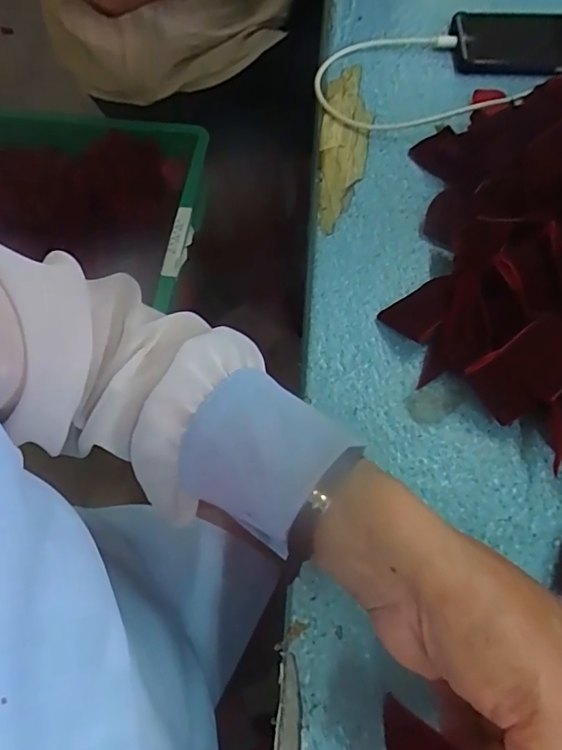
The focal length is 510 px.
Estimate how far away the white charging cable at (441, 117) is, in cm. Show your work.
Opposite edges: (335, 119), (532, 88)
Physical size: about 17.4 cm
Size in the image = sqrt((532 - 335)^2 + (119 - 88)^2) = 199 px
Depth = focal length * physical size / size in the image = 510 * 17.4 / 199 = 44.6 cm
